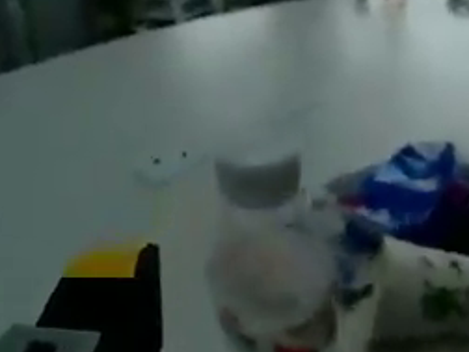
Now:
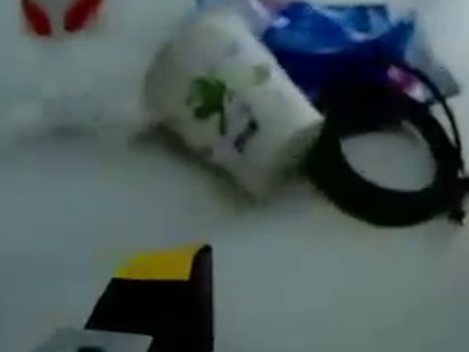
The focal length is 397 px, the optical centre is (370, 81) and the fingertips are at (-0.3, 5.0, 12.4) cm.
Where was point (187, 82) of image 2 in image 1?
[416, 305]
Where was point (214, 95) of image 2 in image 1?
[445, 300]
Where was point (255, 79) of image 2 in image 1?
[457, 270]
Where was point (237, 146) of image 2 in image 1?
out of view
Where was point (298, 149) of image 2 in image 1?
out of view
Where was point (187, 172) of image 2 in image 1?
out of view
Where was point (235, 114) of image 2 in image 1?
[465, 300]
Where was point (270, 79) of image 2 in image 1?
[461, 263]
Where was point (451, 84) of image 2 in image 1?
out of view
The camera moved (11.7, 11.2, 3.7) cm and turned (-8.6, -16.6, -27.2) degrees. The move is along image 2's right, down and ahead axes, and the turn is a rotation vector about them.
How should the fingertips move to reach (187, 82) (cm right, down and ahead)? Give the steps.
Same point in image 1: (416, 305)
Lens distortion: noticeable, but triangulation still works here
Without the rotation = (416, 305) rotated by (8.6, 16.6, 27.2) degrees = (433, 263)
Shift in x = 433 - 187 = 246 px
Pixels from centre = 433 - 370 = 63 px
Depth = (focal length × move right - pixels from centre × move ahead) / shift = (397 × 11.7 - 63 × 3.7) / 246 = (4644.9 - 233.1) / 246 = 4411.8 / 246 = 17.9 cm
Right of the camera ≈ -8.9 cm
Down from the camera ≈ 0.1 cm
Offset = (right, down, depth) - fingertips = (-8.9, 0.1, 17.9) - (-0.3, 5.0, 12.4) = (-8.6, -4.9, 5.5) cm
Would closing now pinch that exact spot? no
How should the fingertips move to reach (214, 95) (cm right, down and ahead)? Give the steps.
Same point in image 1: (445, 300)
Lens distortion: noticeable, but triangulation still works here
Without the rotation = (445, 300) rotated by (8.6, 16.6, 27.2) degrees = (461, 276)
Shift in x = 461 - 214 = 247 px
Pixels from centre = 461 - 370 = 91 px
Depth = (focal length × move right - pixels from centre × move ahead) / shift = (397 × 11.7 - 91 × 3.7) / 247 = (4644.9 - 336.7) / 247 = 4308.2 / 247 = 17.4 cm
Right of the camera ≈ -7.2 cm
Down from the camera ≈ 0.7 cm
Offset = (right, down, depth) - fingertips = (-7.2, 0.7, 17.4) - (-0.3, 5.0, 12.4) = (-6.9, -4.3, 5.0) cm
Would closing now pinch that exact spot? no
